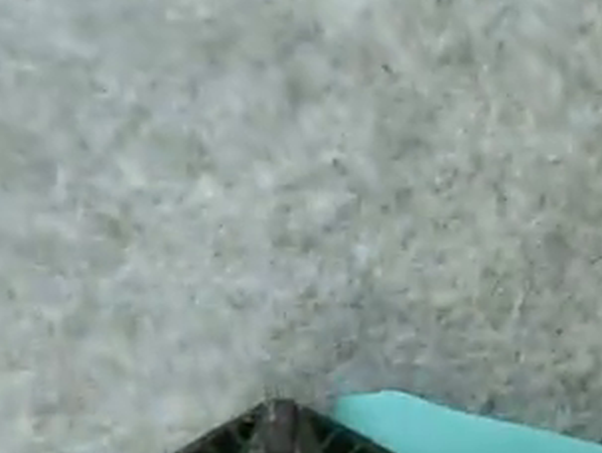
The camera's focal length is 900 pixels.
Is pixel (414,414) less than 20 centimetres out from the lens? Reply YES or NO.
YES
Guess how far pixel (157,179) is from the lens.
Roughly 11.5 centimetres
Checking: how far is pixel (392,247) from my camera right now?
Roughly 11.7 centimetres
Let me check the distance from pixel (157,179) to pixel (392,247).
Roughly 3.1 centimetres
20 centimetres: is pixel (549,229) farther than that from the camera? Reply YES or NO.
NO
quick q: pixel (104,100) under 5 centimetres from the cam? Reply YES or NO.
NO
